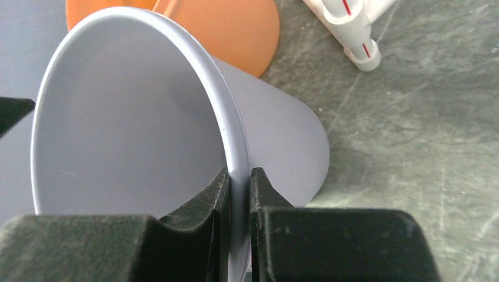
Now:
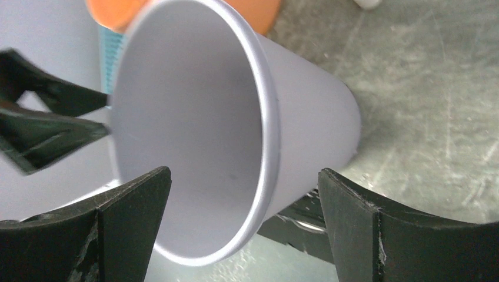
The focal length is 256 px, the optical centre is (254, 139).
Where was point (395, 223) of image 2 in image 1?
on the gripper
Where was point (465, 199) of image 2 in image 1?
[459, 275]
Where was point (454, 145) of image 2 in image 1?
[448, 218]
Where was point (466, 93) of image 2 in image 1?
[459, 166]
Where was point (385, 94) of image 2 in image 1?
[379, 157]
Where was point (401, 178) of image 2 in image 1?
hidden
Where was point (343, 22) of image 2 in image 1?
[339, 79]
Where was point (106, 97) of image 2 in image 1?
moved
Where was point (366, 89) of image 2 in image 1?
[360, 149]
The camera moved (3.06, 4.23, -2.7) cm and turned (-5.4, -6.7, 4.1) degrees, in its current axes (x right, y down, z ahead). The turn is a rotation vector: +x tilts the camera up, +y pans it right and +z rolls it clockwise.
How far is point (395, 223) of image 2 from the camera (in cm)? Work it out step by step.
Match in image 1: it moves with the camera, so can't triangulate
Estimated depth ≈ 6.8 cm
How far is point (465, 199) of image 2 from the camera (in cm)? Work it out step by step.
Match in image 1: (459, 275)
Lens distortion: small
Without the rotation = (459, 275) rotated by (5.4, 6.7, -4.1) degrees = (512, 242)
Parallax in x = 512 - 465 = 47 px
Pixels from centre = 512 - 254 = 258 px
Depth = (focal length * move right - pixels from centre * move ahead) / parallax = (256 * 3.06 - 258 * (-2.7)) / 47 = (783.36 - (-696.6)) / 47 = 1479.96 / 47 = 31.5 cm
